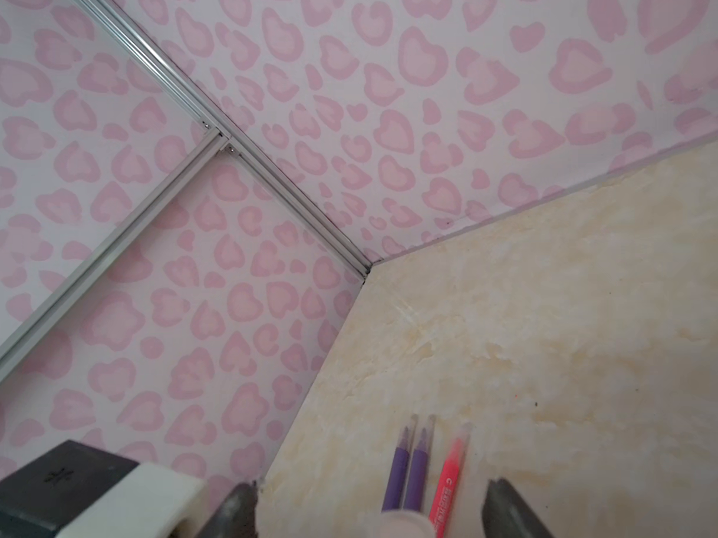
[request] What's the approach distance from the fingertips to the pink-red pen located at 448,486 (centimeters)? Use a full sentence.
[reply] The axial distance from the jaws to the pink-red pen located at 448,486 is 18.6cm.
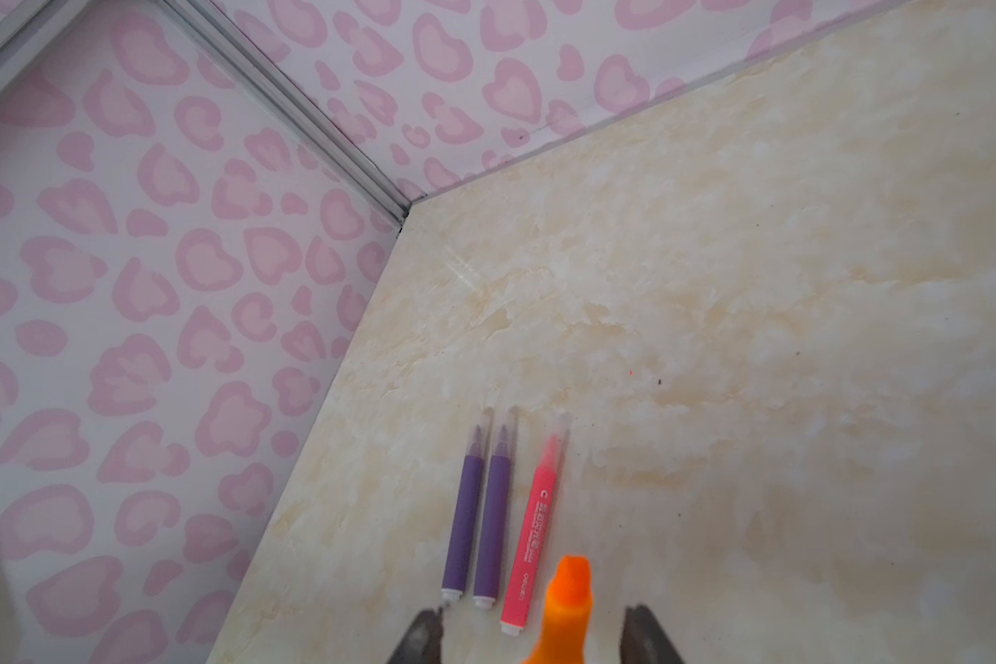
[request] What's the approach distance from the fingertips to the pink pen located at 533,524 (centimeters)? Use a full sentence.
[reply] The axial distance from the jaws to the pink pen located at 533,524 is 17.7cm.
